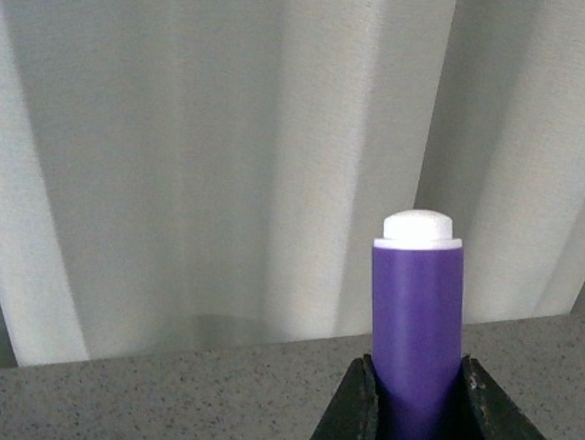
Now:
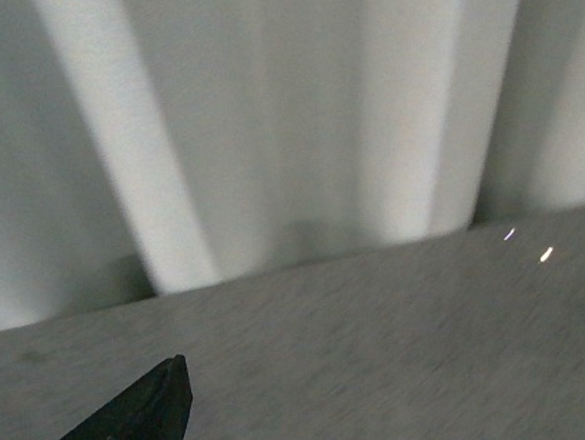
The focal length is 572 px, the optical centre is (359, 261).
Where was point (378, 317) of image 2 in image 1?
[266, 414]
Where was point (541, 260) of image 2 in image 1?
hidden
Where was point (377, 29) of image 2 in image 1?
[292, 99]
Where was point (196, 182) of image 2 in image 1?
[70, 225]
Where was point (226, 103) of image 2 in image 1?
[116, 142]
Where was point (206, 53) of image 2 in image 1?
[97, 79]
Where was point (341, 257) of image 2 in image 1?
[238, 349]
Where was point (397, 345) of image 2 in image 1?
out of view
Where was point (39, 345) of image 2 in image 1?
out of view
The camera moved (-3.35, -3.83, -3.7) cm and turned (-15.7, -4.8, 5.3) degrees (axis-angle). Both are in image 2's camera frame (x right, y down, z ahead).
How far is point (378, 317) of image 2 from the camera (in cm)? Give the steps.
In image 1: (266, 414)
Lens distortion: small
Without the rotation = (266, 414) rotated by (15.7, 4.8, -5.3) degrees = (324, 259)
Parallax in y = 259 − 317 = -58 px
Pixels from centre = 259 − 261 = -2 px
Depth = (focal length × move down − pixels from centre × move ahead) / parallax = (572 × (-3.83) − (-2) × (-3.7)) / (-58) = (-2190.76 − 7.4) / (-58) = -2198.16 / (-58) = 37.9 cm
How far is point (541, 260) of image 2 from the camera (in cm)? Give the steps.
In image 1: hidden, so can't triangulate
Depth ≈ 41.0 cm
